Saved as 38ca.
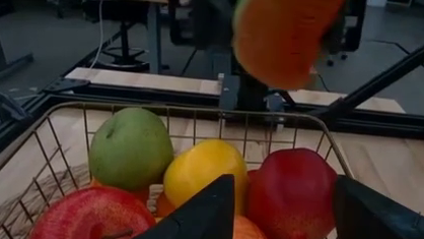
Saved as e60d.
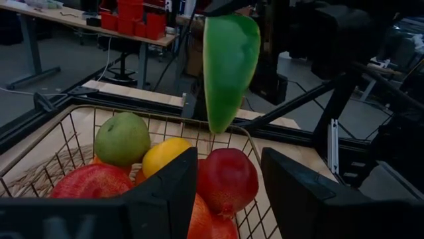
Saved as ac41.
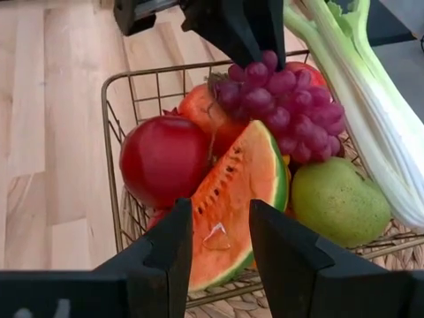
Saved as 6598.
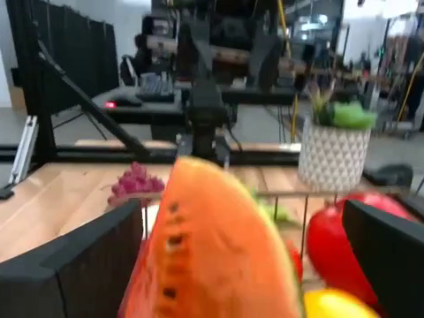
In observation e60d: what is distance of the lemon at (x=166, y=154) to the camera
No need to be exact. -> 28 cm.
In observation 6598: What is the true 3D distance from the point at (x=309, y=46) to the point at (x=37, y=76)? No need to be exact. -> 54 cm.
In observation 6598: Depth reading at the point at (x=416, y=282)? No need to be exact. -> 7 cm.
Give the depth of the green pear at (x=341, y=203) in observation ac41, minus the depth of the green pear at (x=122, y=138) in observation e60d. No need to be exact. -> -6 cm.
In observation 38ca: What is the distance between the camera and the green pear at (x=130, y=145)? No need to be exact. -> 30 cm.
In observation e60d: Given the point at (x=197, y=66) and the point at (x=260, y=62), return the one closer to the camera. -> The point at (x=260, y=62).
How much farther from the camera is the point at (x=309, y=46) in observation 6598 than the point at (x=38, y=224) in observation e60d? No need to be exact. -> 28 cm.
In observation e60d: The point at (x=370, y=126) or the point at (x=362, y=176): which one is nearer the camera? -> The point at (x=362, y=176).
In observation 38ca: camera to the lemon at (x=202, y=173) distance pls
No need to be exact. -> 28 cm.
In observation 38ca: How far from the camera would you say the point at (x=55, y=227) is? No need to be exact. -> 21 cm.
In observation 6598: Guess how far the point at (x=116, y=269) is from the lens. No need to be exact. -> 8 cm.
